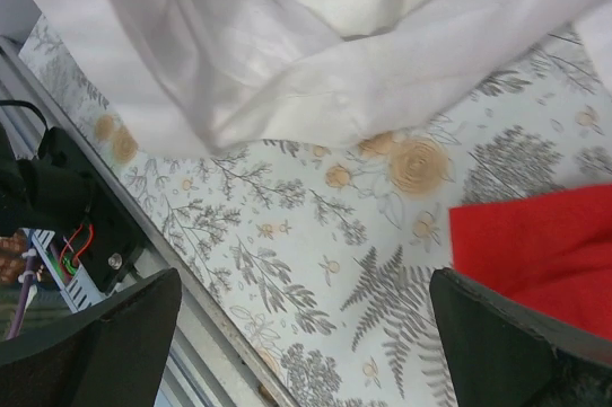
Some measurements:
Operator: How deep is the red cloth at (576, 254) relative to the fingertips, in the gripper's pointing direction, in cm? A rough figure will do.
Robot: approximately 6 centimetres
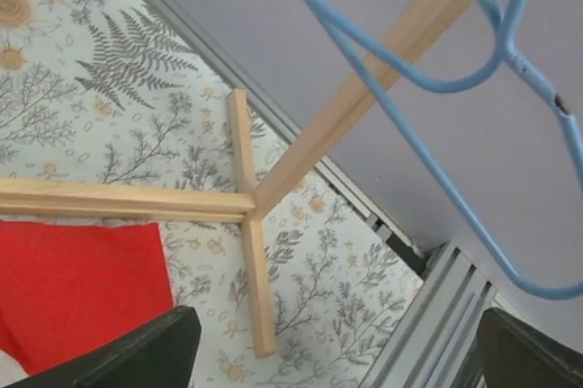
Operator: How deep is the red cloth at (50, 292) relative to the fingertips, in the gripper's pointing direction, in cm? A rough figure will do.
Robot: approximately 14 centimetres
